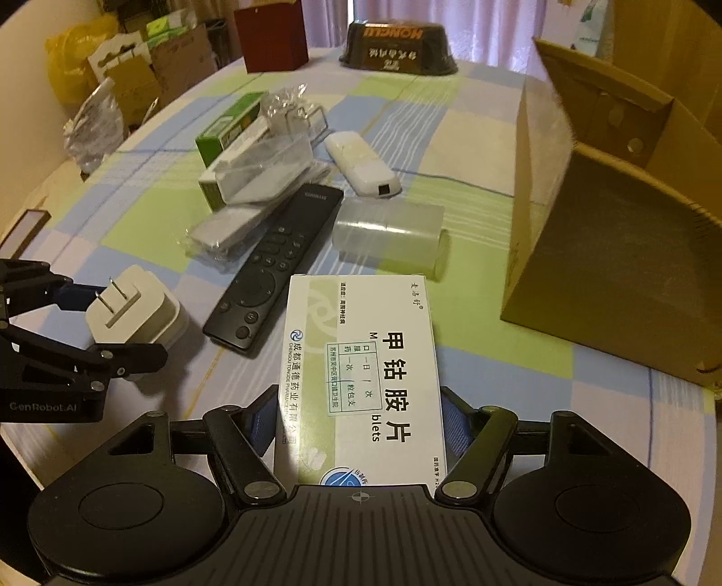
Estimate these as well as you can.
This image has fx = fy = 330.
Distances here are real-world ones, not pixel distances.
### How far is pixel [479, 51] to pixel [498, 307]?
Estimated: 1432 mm.

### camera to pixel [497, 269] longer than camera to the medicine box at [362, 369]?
Yep

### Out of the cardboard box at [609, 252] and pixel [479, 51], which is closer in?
It looks like the cardboard box at [609, 252] is nearer.

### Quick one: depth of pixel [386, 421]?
About 122 mm.

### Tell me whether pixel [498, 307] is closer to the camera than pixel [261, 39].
Yep

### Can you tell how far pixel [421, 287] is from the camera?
Close to 153 mm.

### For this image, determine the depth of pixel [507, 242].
I'd say 247 mm.

